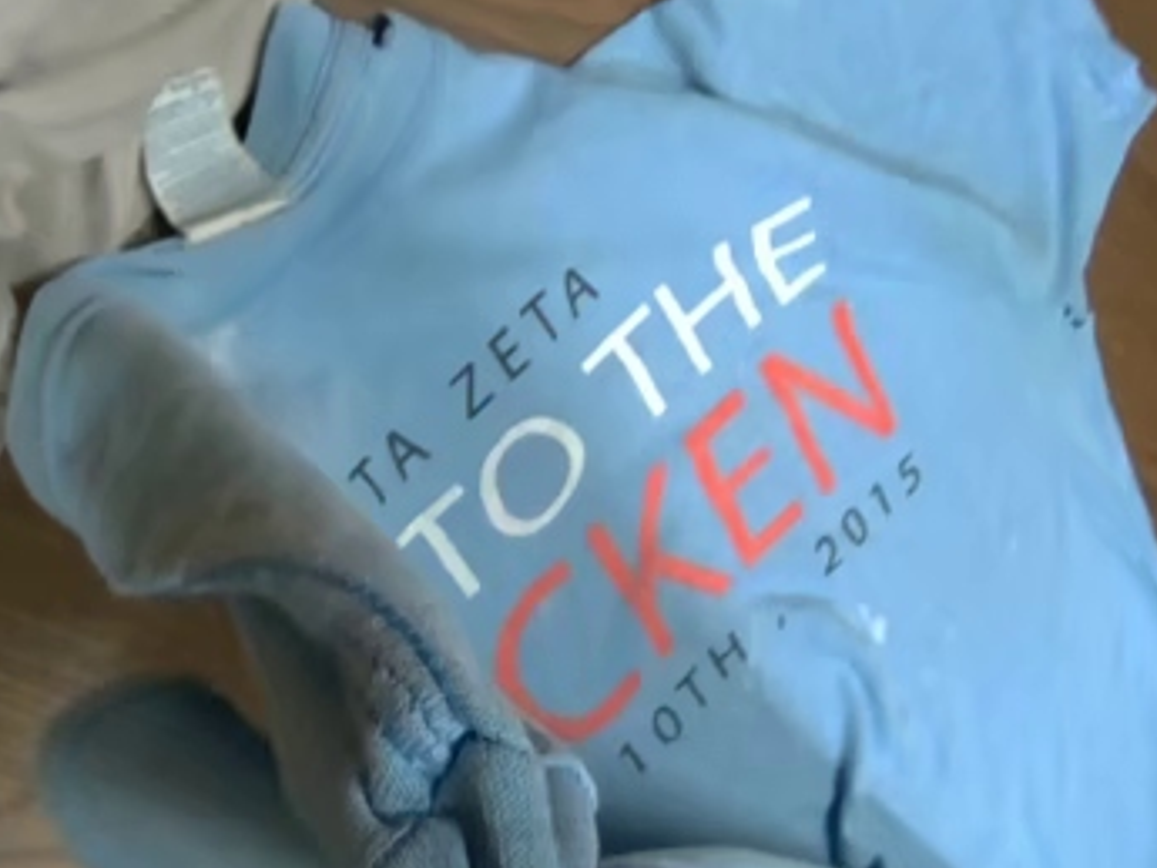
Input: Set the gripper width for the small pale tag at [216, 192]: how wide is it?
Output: 0.024 meters
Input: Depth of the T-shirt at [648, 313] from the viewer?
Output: 0.329 meters
